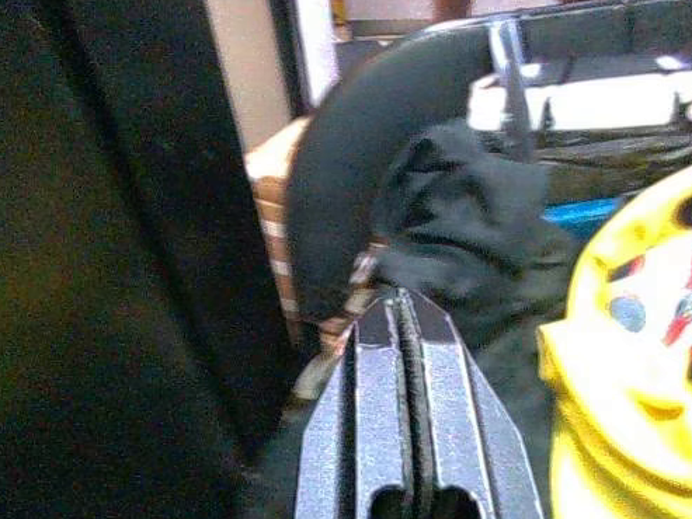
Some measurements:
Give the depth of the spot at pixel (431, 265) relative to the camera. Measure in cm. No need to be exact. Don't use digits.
thirty-one centimetres

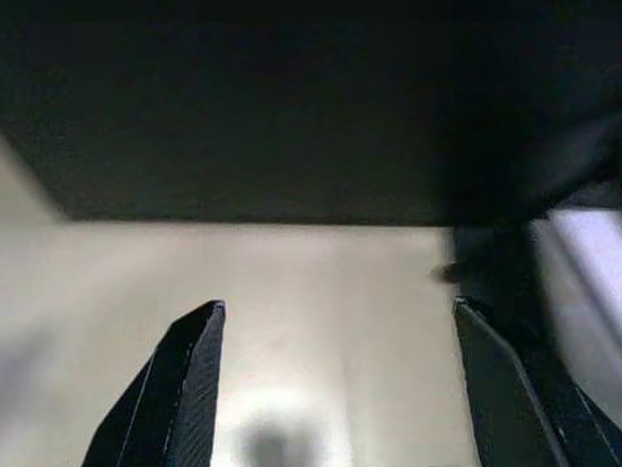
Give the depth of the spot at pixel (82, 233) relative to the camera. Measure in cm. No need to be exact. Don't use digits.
eighty-two centimetres

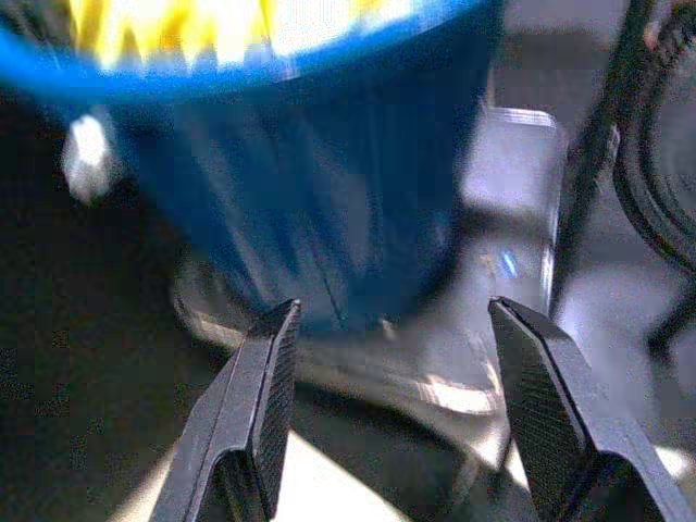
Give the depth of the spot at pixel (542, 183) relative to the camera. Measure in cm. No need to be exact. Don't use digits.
forty-seven centimetres

